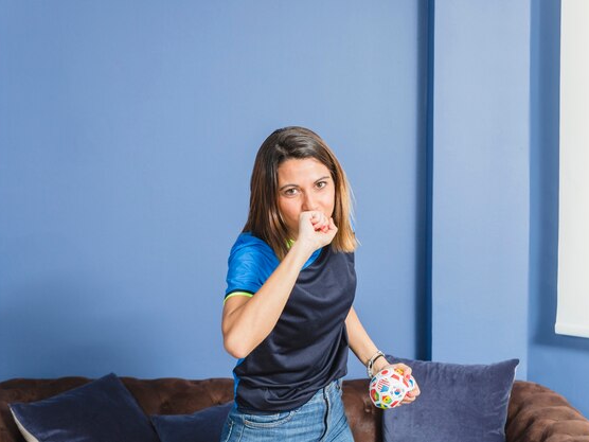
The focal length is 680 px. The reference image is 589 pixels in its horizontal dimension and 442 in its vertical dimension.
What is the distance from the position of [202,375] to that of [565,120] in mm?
2017

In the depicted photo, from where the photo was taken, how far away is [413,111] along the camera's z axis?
328 centimetres

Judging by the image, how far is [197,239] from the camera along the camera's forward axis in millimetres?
3177

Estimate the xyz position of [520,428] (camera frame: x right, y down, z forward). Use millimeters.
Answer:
(862, 791, 2571)

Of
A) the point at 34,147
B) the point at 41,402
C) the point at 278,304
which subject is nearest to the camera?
the point at 278,304

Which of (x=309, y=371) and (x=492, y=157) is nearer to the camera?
(x=309, y=371)

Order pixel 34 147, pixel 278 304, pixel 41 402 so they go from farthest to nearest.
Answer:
1. pixel 34 147
2. pixel 41 402
3. pixel 278 304

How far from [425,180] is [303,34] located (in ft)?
2.99

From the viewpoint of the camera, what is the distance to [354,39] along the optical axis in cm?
325

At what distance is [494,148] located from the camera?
3140mm

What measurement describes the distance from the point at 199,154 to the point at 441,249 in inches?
47.6

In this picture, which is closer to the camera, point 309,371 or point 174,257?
point 309,371

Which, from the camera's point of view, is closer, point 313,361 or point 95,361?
point 313,361

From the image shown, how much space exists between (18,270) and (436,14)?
7.38ft

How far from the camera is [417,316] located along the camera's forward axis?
3.28 metres

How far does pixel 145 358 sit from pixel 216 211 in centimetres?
76

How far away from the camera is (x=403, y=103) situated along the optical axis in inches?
129

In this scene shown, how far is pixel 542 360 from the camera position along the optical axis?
3.14 m

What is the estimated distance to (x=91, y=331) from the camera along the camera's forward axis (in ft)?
10.2

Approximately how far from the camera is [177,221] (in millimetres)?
3169

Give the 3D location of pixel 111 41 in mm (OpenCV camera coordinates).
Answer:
(-843, -826, 3144)

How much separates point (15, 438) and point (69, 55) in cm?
167

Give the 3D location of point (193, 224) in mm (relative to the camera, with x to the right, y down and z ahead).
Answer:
(-472, 15, 3178)
